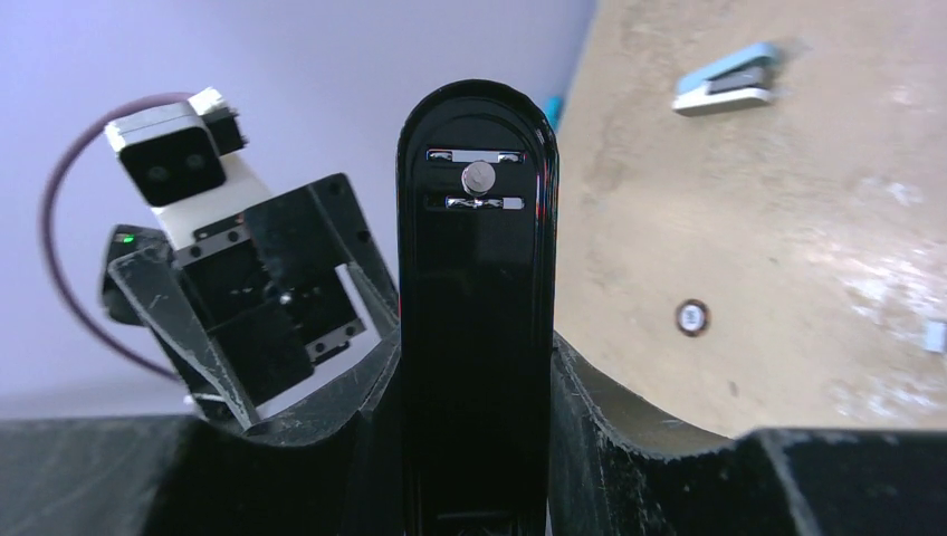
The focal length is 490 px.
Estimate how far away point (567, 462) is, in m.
0.09
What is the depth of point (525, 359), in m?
0.11
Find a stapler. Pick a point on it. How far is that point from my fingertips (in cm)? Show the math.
Where the fingertips would meet: at (476, 360), depth ≈ 14.8 cm
Stapler: at (478, 313), depth ≈ 11.2 cm
Ahead = object depth − fingertip depth = 11.2 − 14.8 = -3.6 cm
Right of the fingertips ≈ 0.1 cm
Down from the fingertips ≈ -1.7 cm
Total distance = √(ahead² + right² + down²) = √((-3.6)² + 0.1² + (-1.7)²) = 4.0 cm
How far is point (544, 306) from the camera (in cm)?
11.3
